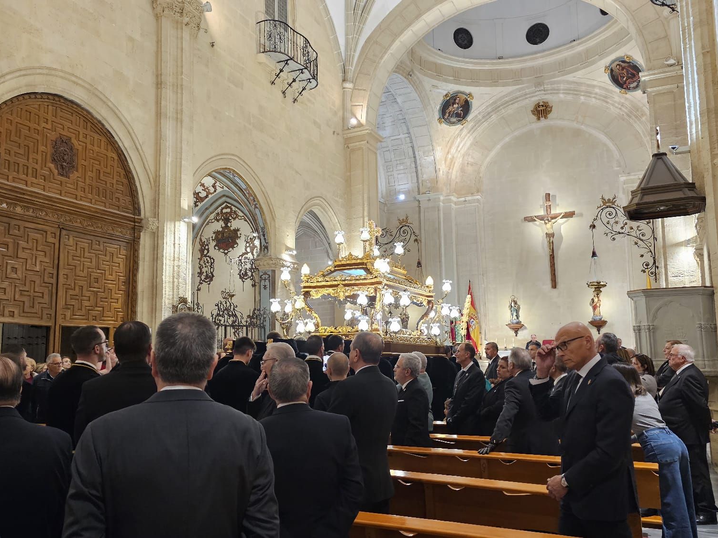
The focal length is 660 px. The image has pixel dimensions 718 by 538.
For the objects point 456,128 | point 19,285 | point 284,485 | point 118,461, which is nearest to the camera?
point 118,461

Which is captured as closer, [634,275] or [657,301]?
[657,301]

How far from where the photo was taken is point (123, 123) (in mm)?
10726

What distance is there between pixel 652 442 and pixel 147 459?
13.5 ft

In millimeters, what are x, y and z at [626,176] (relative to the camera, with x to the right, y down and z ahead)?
(8191, -2853, 20470)

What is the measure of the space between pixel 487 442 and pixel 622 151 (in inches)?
675

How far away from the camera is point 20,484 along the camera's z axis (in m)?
2.41

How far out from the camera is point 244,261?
16.6 metres

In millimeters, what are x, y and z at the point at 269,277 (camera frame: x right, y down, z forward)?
(-1975, 184, 14417)

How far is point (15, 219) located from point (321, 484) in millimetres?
7603

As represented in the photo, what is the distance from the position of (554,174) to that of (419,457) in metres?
18.0

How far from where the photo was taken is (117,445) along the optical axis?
199 centimetres

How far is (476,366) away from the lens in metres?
6.67

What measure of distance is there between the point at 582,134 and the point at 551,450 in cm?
1798

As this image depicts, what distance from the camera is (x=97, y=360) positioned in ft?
12.9

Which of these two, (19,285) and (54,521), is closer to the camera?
(54,521)

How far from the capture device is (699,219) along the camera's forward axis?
426 inches

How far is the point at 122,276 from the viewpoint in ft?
35.0

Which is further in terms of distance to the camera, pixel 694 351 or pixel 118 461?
pixel 694 351

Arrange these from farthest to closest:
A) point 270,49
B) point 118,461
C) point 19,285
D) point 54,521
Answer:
point 270,49 → point 19,285 → point 54,521 → point 118,461

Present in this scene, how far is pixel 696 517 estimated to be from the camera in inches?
236

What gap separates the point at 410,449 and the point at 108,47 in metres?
8.39

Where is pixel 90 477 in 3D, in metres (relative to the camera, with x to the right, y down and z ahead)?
(-0.80, 0.62, 1.95)
